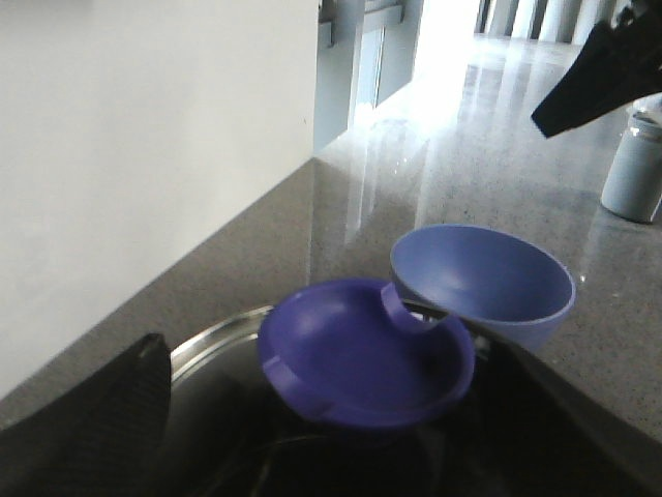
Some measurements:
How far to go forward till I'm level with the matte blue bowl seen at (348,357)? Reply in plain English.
Along the gripper's pointing direction, the matte blue bowl seen at (348,357) lies ahead of the fingertips by 3.1 cm.

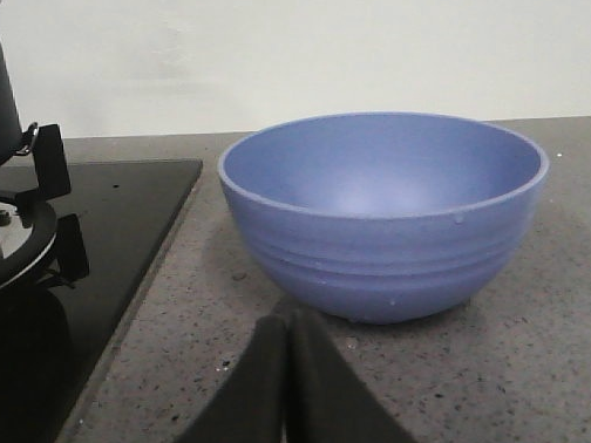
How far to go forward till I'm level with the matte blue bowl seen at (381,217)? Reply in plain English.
Along the gripper's pointing direction, the matte blue bowl seen at (381,217) lies ahead of the fingertips by 8.9 cm.

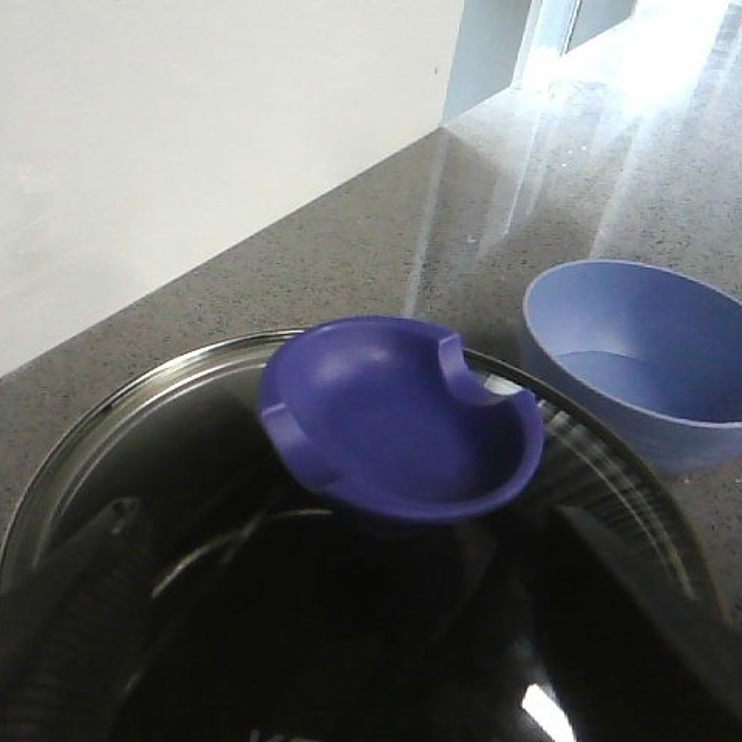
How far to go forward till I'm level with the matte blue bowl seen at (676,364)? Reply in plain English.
Along the gripper's pointing direction, the matte blue bowl seen at (676,364) lies ahead of the fingertips by 34.2 cm.

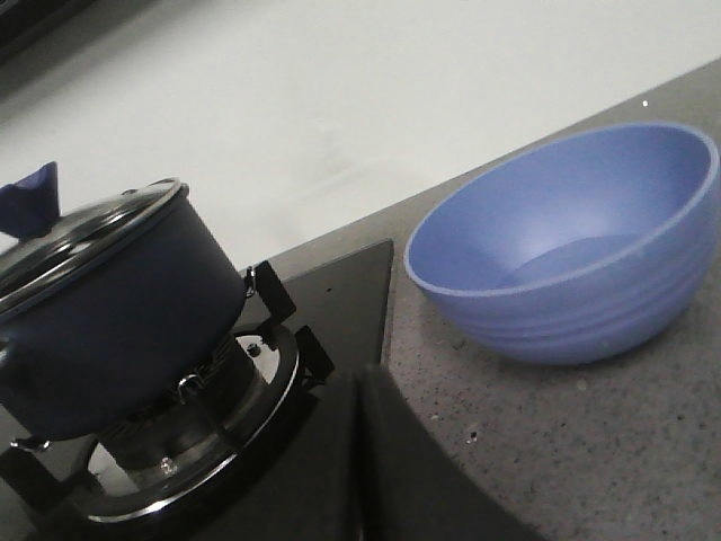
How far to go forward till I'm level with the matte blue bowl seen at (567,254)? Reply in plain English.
Along the gripper's pointing direction, the matte blue bowl seen at (567,254) lies ahead of the fingertips by 21.2 cm.

